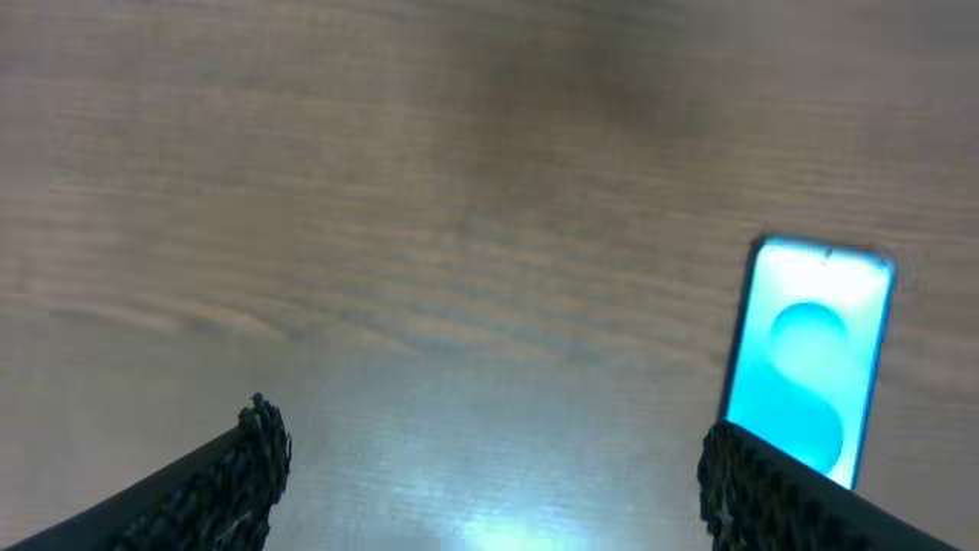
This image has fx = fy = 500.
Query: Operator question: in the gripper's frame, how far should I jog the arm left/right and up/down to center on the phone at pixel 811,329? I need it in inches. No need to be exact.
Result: Move the gripper 7 in right and 3 in down.
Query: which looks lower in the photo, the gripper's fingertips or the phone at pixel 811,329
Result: In the photo, the gripper's fingertips appear lower than the phone at pixel 811,329.
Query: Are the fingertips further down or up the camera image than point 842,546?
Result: In the camera image, the fingertips appear further up.
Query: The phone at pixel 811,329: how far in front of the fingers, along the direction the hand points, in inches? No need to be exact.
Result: Approximately 6 in.
